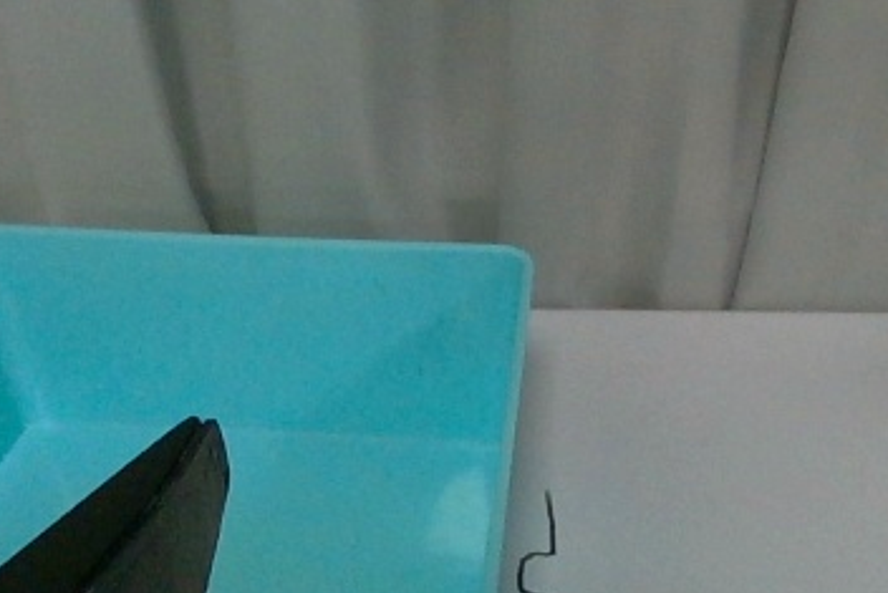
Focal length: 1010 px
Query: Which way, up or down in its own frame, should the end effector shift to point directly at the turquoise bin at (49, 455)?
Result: Down.
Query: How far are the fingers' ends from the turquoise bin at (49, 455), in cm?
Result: Roughly 42.1 cm.
